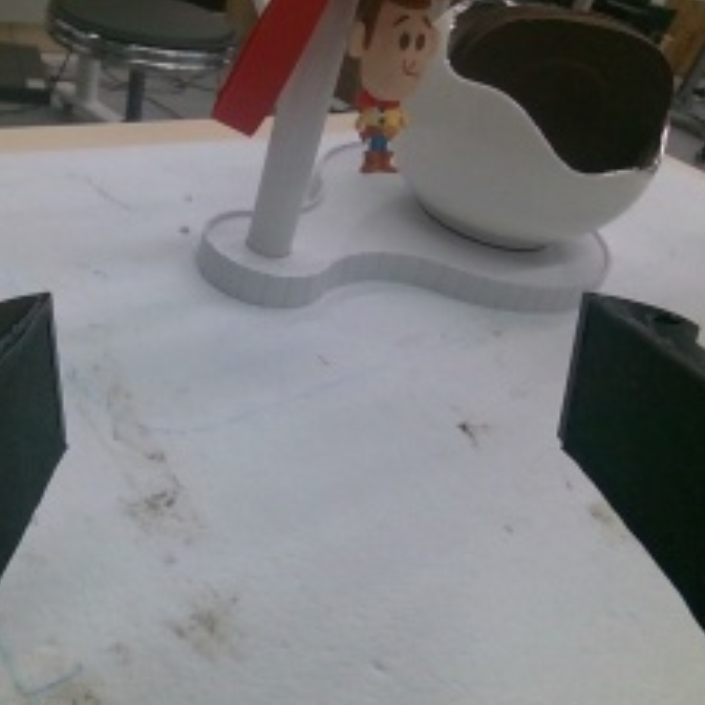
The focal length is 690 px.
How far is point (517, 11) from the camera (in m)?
0.32
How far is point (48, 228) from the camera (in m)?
0.30
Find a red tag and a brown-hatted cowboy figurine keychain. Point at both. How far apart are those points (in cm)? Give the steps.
Red tag: at (278, 42), depth ≈ 22.6 cm
Brown-hatted cowboy figurine keychain: at (382, 51), depth ≈ 22.5 cm
Offset across the image ≈ 3.4 cm
Depth offset = 22.6 − 22.5 = 0.1 cm
Straight-line distance = √(offset across the image² + depth offset²) = √(3.4² + 0.1²) = 3.4 cm
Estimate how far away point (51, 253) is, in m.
0.28
